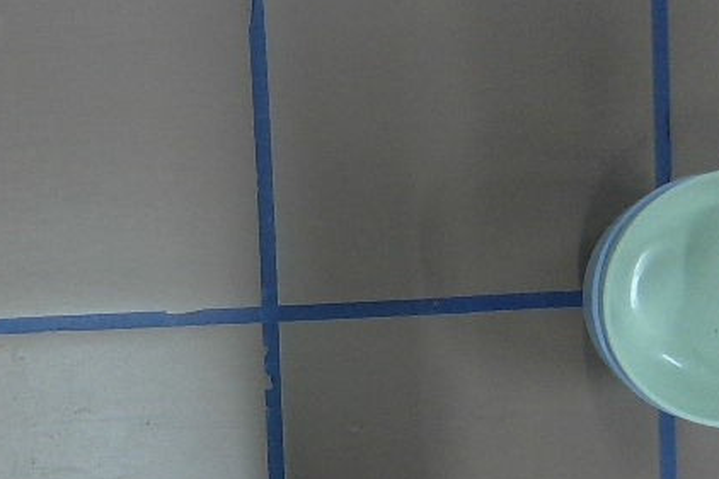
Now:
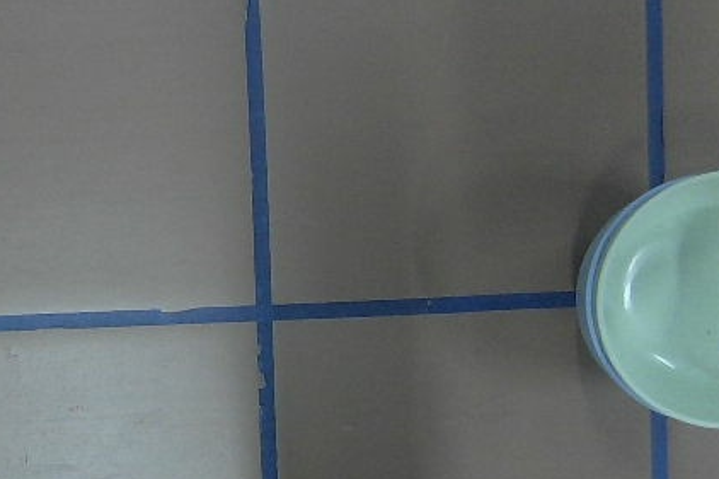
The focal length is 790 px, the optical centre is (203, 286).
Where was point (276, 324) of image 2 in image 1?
[282, 325]
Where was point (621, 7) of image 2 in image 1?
[626, 6]
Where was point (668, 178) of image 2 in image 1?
[675, 177]
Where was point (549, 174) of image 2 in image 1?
[555, 174]
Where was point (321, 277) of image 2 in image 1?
[326, 277]
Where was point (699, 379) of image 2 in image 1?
[706, 378]
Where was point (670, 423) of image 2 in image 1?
[678, 423]
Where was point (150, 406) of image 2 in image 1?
[157, 408]
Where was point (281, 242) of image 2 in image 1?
[287, 244]
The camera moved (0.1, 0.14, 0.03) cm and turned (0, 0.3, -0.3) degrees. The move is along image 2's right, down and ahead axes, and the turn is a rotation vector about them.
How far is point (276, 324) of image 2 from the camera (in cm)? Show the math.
Match in image 1: (282, 325)
Lens distortion: small
Corrected for the turn = (282, 325) rotated by (0, -0.3, 0.3) degrees = (278, 325)
Shift in x = 278 - 276 = 2 px, too small to triangulate
Estimated depth ≈ 48.7 cm
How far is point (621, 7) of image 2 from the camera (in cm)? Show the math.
Match in image 1: (626, 6)
Lens distortion: small
Corrected for the turn = (626, 6) rotated by (0, -0.3, 0.3) degrees = (622, 9)
Shift in y = 9 - 7 = 2 px, too small to triangulate
Estimated depth ≈ 47.6 cm
